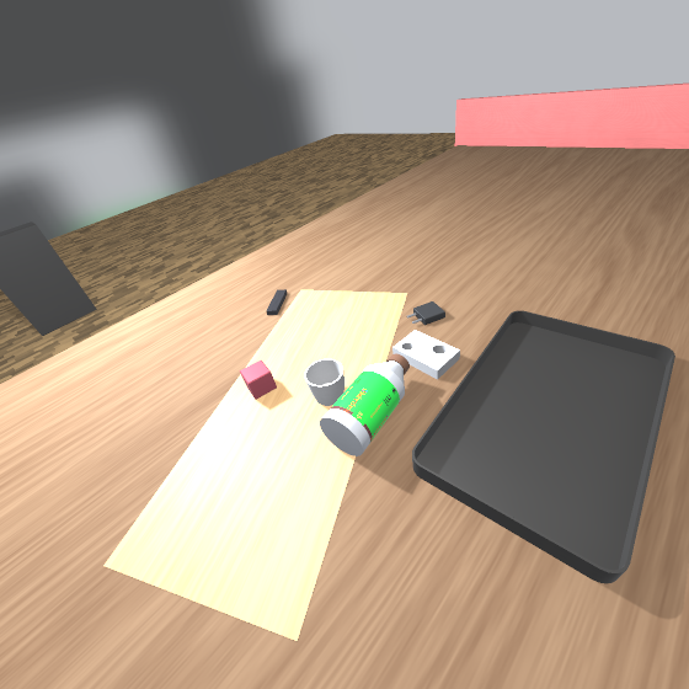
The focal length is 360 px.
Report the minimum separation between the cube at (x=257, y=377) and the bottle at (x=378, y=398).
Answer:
5 inches.
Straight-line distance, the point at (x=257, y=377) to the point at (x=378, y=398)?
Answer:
7 inches.
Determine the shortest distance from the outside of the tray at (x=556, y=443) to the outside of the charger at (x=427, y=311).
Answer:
4 inches.
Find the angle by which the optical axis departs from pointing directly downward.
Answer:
51 degrees.
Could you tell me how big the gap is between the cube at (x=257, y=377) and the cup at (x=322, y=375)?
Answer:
2 inches.
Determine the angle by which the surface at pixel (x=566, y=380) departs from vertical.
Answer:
90 degrees.
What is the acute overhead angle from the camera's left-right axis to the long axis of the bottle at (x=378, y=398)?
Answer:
54 degrees.
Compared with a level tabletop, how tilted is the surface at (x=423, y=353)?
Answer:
1 degree.
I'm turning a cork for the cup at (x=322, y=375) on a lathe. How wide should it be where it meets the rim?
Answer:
2 inches.
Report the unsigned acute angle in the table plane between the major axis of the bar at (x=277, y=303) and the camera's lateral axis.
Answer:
82 degrees.
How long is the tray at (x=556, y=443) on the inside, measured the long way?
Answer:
12 inches.
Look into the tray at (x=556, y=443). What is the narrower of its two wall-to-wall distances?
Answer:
8 inches.
